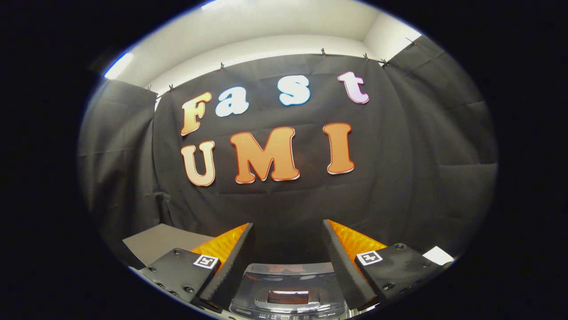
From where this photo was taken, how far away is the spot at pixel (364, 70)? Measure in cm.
75.0 cm

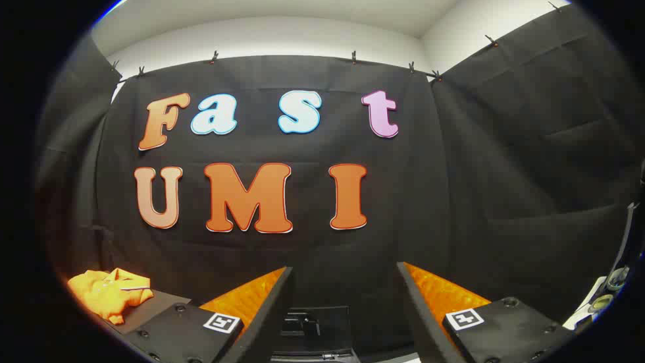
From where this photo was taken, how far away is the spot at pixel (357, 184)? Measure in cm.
93.0 cm

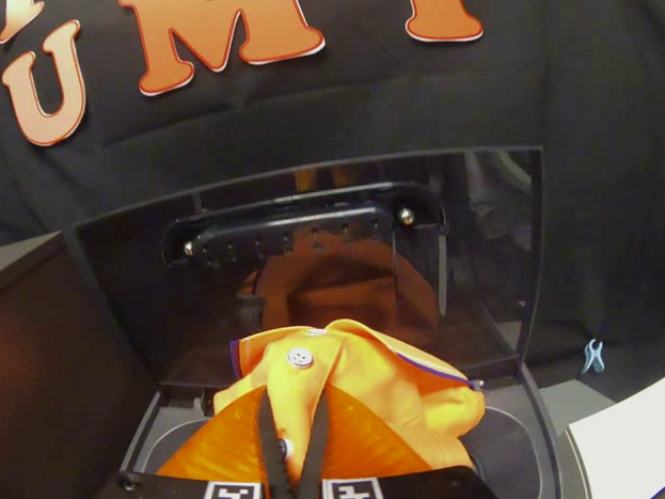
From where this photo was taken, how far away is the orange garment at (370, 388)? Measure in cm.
14.3 cm

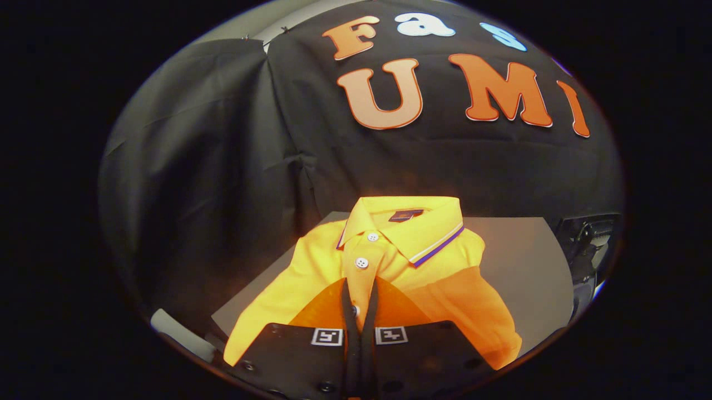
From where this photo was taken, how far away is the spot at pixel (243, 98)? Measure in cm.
48.0 cm

